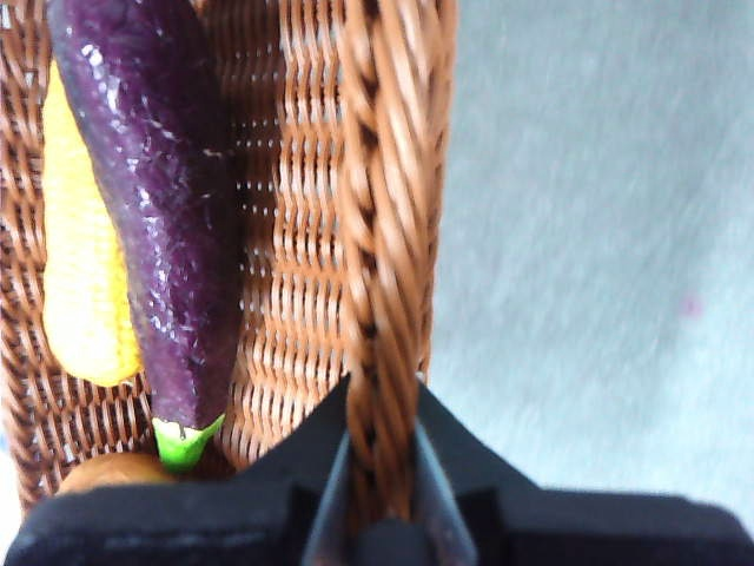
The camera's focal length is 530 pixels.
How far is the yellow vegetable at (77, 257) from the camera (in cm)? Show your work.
Actual size: about 11.1 cm
Opposite edges: (49, 84), (99, 386)
Size in the image = sqrt((99 - 49)^2 + (386 - 84)^2) = 306 px
Distance from the camera = focal length * actual size / size in the image = 530 * 11.1 / 306 = 19.2 cm
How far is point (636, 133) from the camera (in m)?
0.288
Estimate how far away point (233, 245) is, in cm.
17.5
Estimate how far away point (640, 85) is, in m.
0.287
